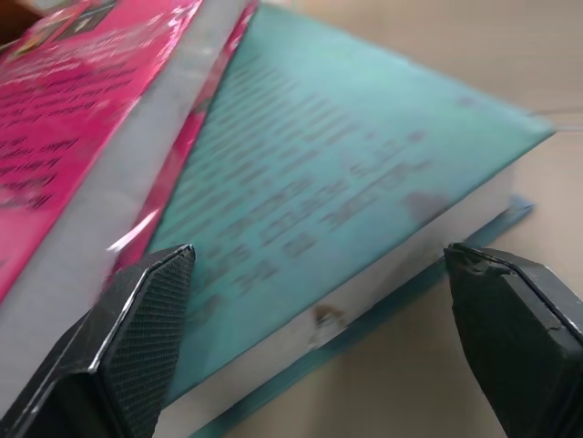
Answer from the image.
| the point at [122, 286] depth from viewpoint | 7 cm |
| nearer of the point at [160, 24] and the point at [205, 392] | The point at [205, 392] |
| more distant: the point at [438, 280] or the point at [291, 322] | The point at [438, 280] |
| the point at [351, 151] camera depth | 11 cm |
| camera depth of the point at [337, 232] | 9 cm |
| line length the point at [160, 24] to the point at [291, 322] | 15 cm |
